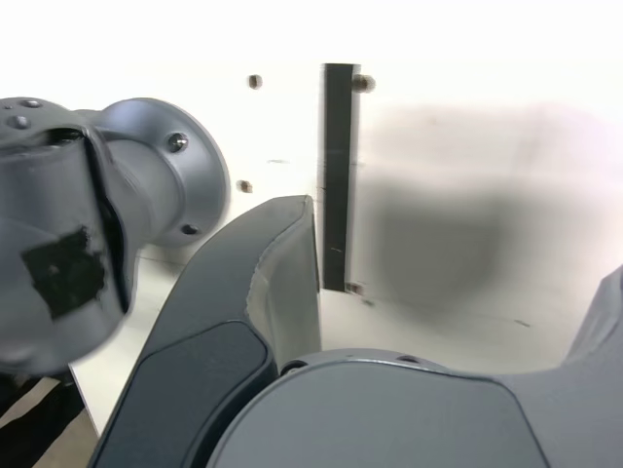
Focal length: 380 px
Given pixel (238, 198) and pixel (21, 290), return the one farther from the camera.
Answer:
Pixel (238, 198)
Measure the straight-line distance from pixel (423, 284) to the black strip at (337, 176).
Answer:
9.2 centimeters
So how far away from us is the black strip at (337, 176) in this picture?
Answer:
23.4 centimeters
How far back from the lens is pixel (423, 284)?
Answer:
25.3 centimeters
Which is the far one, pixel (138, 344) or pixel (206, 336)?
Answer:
Pixel (138, 344)
